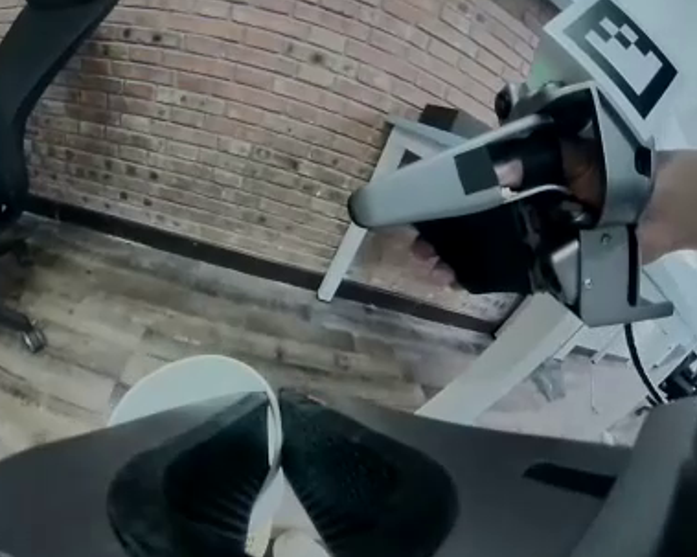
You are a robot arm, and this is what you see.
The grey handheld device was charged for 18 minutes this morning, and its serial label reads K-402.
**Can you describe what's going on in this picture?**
A hand is holding a grey mechanical device in a room with a brick wall and a wood-look floor. White furniture legs stand near the wall, and part of a black chair shows on the left. The camera's own dark gripper fingers fill the bottom of the view, with a pale rounded object behind them.

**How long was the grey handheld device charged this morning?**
It was charged for 18 minutes.

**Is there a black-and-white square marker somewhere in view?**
Yes, at the top right.

**Which is at a greater distance from the camera, the surface at x=488, y=78 or the brick wall at pixel x=230, y=67?**
The surface at x=488, y=78.

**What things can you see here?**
Brick wall, wood-look floor, grey handheld device, hand, square marker, white furniture legs, part of a black chair, gripper fingers, pale rounded object

